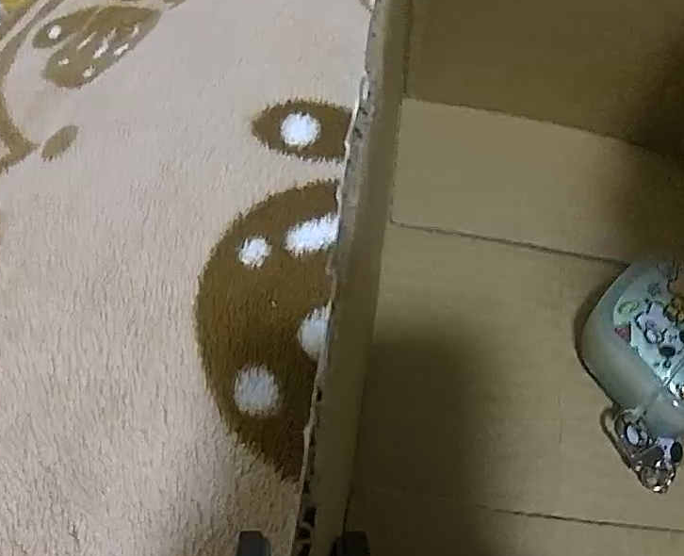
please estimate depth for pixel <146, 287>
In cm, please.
21.6 centimeters

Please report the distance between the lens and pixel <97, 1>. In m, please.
0.359 meters

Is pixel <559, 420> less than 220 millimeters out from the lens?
yes

